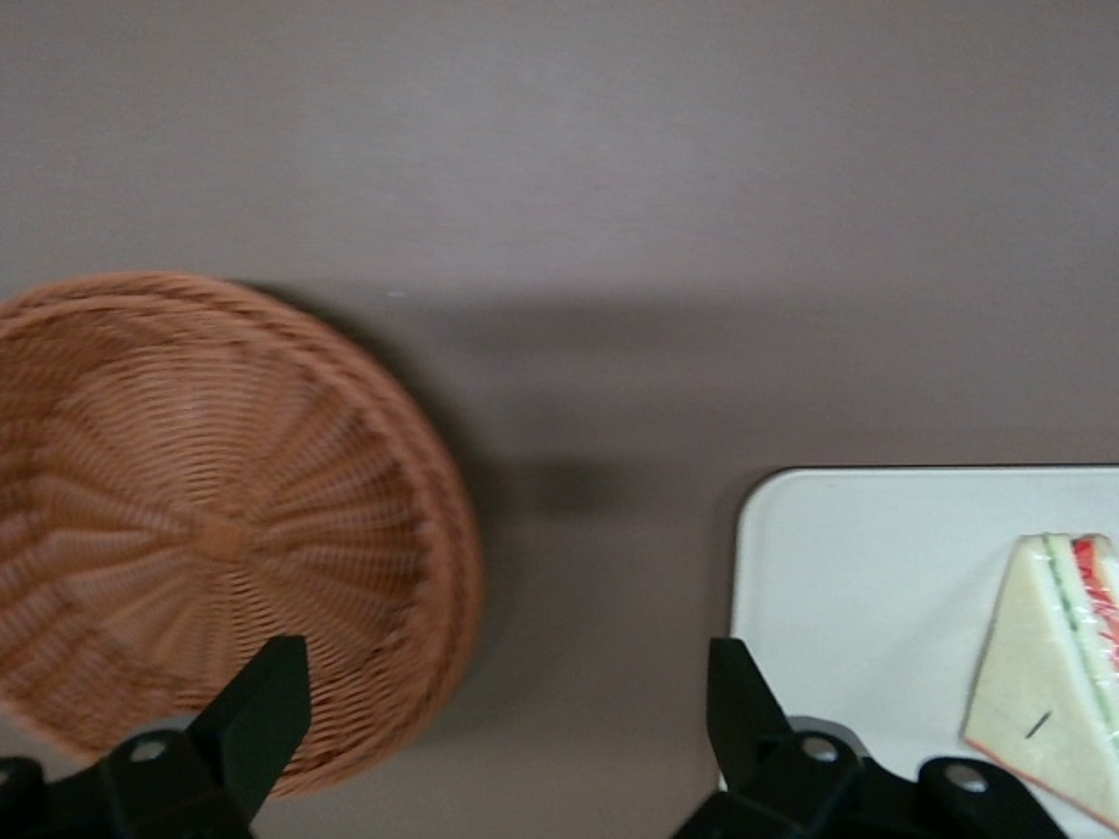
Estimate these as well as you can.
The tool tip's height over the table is 21.5 cm.
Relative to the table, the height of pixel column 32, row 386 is 2.4 cm.
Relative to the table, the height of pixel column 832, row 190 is 0.0 cm.
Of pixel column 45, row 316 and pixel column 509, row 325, pixel column 509, row 325 is lower.
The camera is 35.7 cm above the table.
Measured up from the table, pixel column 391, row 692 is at 3.7 cm.
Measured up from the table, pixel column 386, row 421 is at 6.1 cm.
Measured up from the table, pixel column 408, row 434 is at 6.0 cm.
